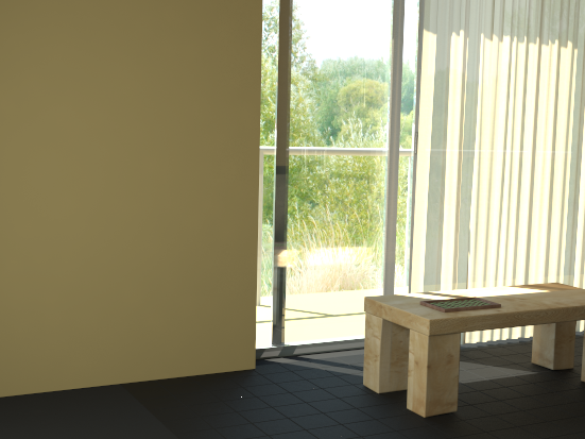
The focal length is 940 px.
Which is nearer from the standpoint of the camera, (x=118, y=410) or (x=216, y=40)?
(x=118, y=410)

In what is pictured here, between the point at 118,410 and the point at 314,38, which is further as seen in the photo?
the point at 314,38

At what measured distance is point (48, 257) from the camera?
397 centimetres

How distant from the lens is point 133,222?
4.11 meters

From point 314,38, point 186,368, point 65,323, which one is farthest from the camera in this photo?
point 314,38

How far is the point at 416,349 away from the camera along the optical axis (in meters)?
3.77

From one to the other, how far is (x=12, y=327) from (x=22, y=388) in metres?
0.26

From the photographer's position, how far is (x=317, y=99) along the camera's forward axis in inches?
182

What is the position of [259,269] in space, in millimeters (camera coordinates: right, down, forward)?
(-157, 242, 4581)

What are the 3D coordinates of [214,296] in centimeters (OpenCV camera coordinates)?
(-35, 35, 431)

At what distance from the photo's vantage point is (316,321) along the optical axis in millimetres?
4748

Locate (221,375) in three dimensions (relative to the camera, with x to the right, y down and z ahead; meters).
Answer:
(-0.32, 0.71, 4.31)

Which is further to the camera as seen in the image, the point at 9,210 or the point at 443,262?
the point at 443,262

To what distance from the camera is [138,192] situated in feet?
13.5

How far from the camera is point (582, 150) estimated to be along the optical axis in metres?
5.13

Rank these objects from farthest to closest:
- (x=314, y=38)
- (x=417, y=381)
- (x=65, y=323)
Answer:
(x=314, y=38)
(x=65, y=323)
(x=417, y=381)

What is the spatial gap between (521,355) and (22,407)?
7.98 ft

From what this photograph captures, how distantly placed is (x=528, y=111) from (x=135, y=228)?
2169 mm

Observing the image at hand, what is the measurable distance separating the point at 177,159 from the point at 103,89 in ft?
1.42

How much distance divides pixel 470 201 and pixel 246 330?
1.36 m

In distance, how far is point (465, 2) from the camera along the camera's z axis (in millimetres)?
4692

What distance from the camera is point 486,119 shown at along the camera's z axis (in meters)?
4.80

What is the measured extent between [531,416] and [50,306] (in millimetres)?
2034
